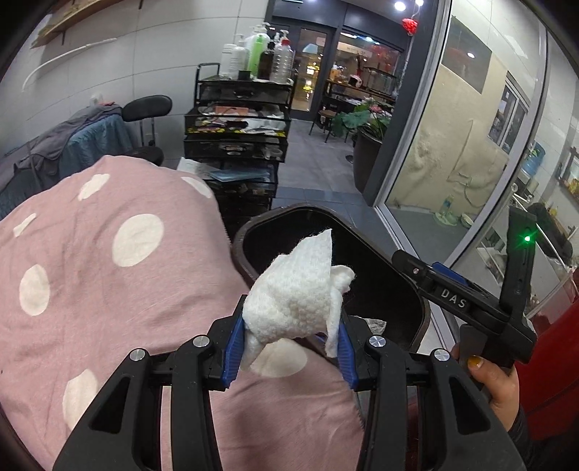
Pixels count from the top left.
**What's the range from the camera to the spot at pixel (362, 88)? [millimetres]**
That's 3233 mm.

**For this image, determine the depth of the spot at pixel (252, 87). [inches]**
The camera is 24.3 in from the spot at pixel (252, 87).

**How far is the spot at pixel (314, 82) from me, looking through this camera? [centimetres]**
Somewhere near 337.0 cm.

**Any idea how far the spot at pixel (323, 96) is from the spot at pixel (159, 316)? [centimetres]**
~412.2 cm

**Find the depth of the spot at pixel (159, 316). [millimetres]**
147 mm or so.

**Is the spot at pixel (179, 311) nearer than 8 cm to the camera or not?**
Nope.

